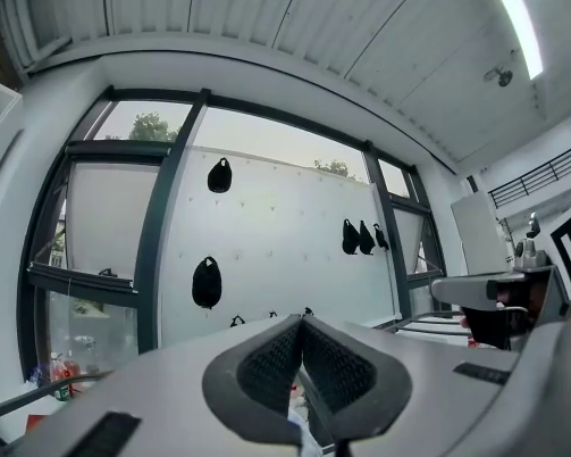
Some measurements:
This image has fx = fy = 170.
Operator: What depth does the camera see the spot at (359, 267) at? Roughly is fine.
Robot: Roughly 1.15 metres.
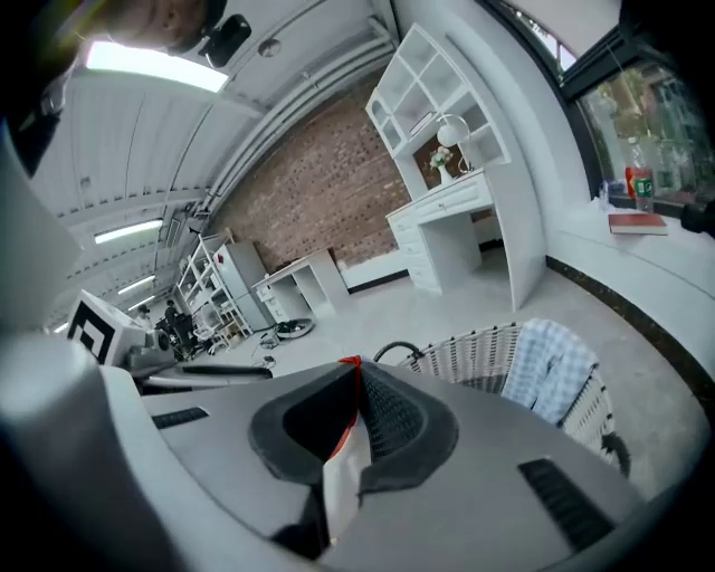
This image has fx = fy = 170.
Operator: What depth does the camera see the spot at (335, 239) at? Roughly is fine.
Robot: Roughly 2.27 metres.
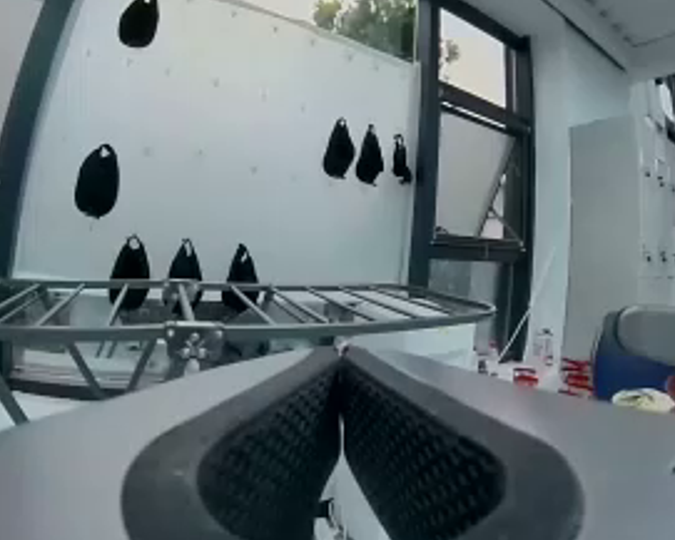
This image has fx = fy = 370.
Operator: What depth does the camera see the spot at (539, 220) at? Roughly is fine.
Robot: Roughly 2.10 metres.
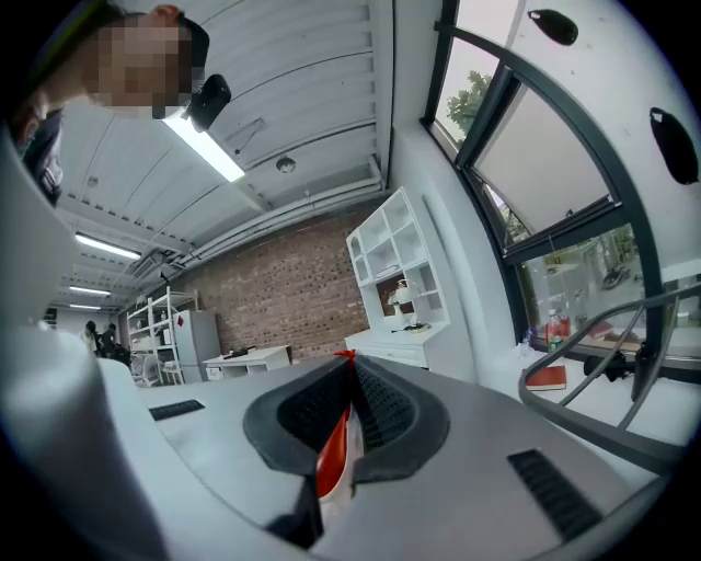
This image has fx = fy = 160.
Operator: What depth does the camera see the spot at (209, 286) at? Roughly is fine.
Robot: Roughly 2.64 metres.
